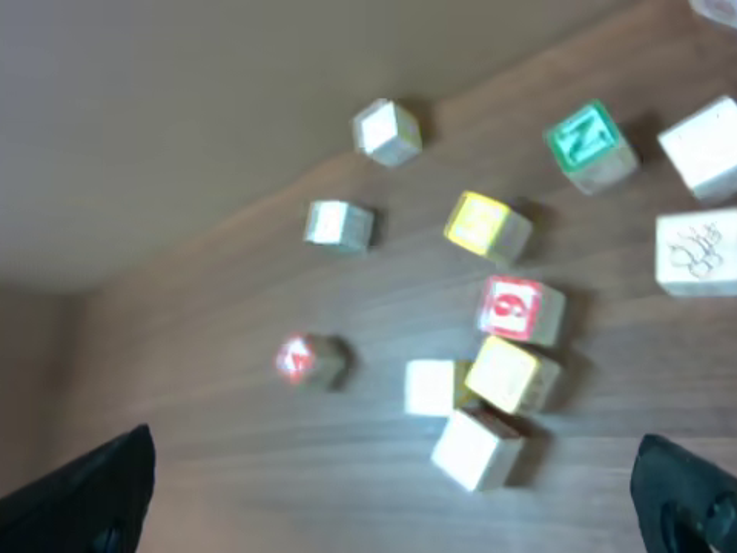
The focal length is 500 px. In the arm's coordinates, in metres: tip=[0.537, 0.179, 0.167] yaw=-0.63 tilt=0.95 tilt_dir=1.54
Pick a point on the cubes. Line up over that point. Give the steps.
Cubes: at (478, 226)
Spot straight below the gripper: (634, 445)
Offset right in the image ≈ -0.061 m
Offset up in the image ≈ 0.115 m
Image right, in the arm's axes = (cos(yaw), sin(yaw)) = (cos(-0.63), sin(-0.63)) = (0.808, -0.589)
Image up, in the arm's axes = (-sin(yaw), cos(yaw)) = (0.589, 0.808)
Move = offset right × image right + offset up × image up = -0.061 × (0.808, -0.589) + 0.115 × (0.589, 0.808) = (0.018, 0.129) m
Goal = tip + move = (0.537, 0.179) + (0.018, 0.129) = (0.555, 0.308) m
Distance to move = √(0.018² + 0.129²) = 0.130 m
Lined up before moving (within 0.02 m)? 0.130 ≥ 0.02, so no
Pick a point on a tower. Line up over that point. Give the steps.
Tower: at (522, 307)
Spot straight below the gripper: (634, 445)
Offset right in the image ≈ -0.038 m
Offset up in the image ≈ 0.065 m
Image right, in the arm's axes = (cos(yaw), sin(yaw)) = (cos(-0.63), sin(-0.63)) = (0.808, -0.589)
Image up, in the arm's axes = (-sin(yaw), cos(yaw)) = (0.589, 0.808)
Move = offset right × image right + offset up × image up = -0.038 × (0.808, -0.589) + 0.065 × (0.589, 0.808) = (0.008, 0.075) m
Goal = tip + move = (0.537, 0.179) + (0.008, 0.075) = (0.545, 0.254) m
Distance to move = √(0.008² + 0.075²) = 0.075 m
Lined up before moving (within 0.02 m)? 0.075 ≥ 0.02, so no
